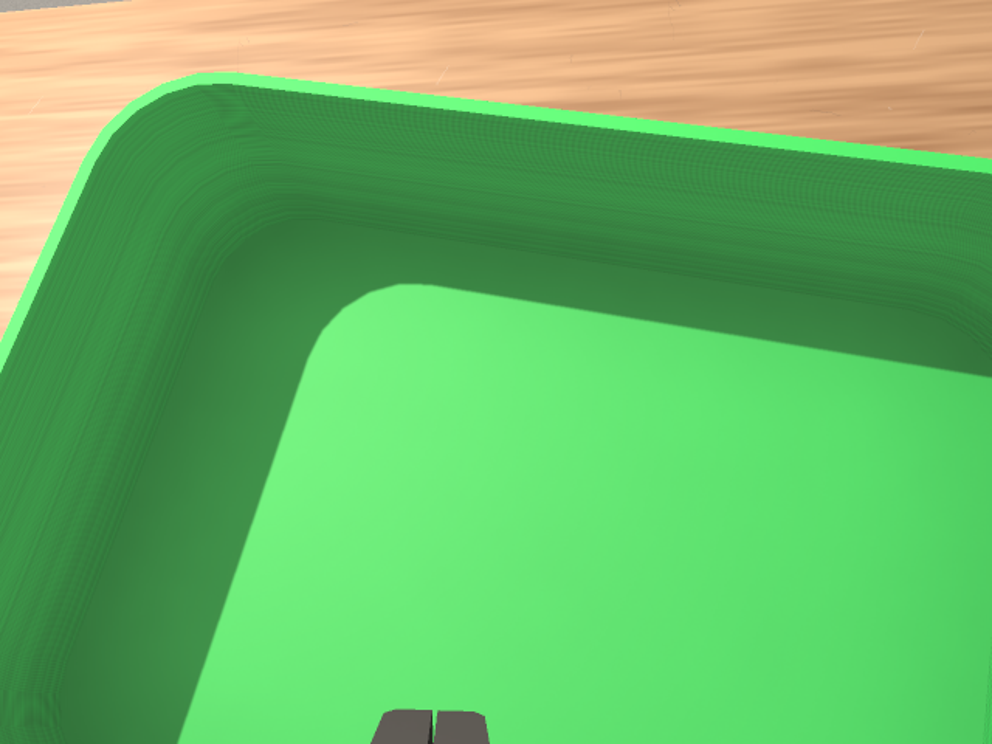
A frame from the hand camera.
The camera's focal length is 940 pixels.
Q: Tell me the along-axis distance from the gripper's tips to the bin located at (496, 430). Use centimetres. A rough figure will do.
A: 13 centimetres in the pointing direction.
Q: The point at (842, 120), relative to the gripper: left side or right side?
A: For the point at (842, 120), it's right.
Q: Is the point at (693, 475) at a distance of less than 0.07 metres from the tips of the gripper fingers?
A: no
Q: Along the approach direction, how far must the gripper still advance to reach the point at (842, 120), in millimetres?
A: That'd be 198 millimetres.
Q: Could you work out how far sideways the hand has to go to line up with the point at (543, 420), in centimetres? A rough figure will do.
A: 2 centimetres right.
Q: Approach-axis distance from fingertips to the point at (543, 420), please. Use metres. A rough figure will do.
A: Around 0.13 metres forward.
